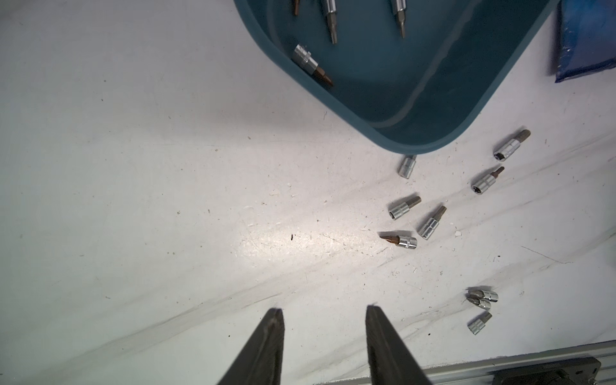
If I drew a straight line from the spot at column 451, row 371 to the spot at column 337, row 271, how long would it be?
A: 5 in
B: 10 in
Answer: B
Depth estimate for the spot at column 337, row 271, please.
A: 5 in
B: 9 in
Answer: B
1.6 in — is the spot at column 278, row 329 closer than that to the camera?
A: Yes
B: No
Answer: B
